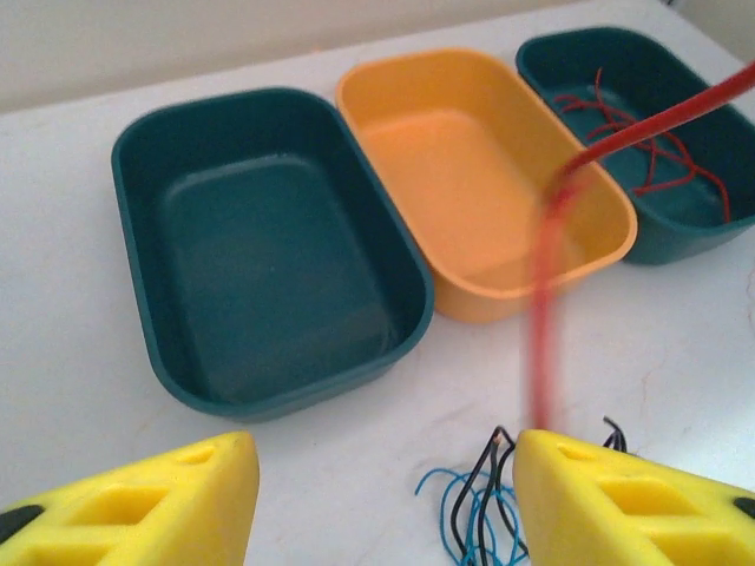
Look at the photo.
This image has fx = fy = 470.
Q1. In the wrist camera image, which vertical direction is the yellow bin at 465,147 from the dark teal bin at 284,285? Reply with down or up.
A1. up

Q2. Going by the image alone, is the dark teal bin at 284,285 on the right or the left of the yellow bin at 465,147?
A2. left

